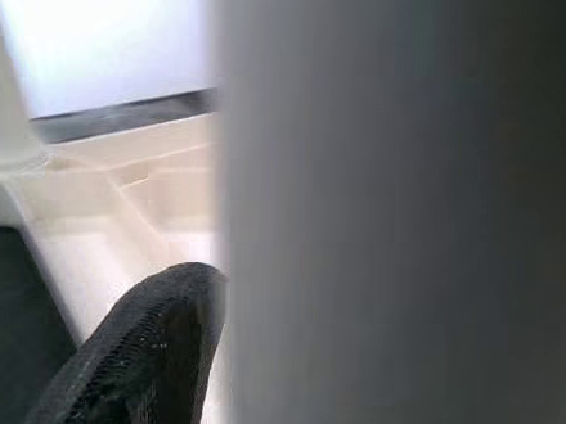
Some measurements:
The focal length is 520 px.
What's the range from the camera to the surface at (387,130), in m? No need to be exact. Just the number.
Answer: 0.07
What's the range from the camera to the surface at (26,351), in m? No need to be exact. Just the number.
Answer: 0.25
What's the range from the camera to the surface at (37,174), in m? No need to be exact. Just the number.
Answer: 0.32
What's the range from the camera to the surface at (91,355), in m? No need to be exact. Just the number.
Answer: 0.06
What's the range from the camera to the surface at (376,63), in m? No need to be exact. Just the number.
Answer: 0.08
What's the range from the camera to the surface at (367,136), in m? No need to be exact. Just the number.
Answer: 0.07
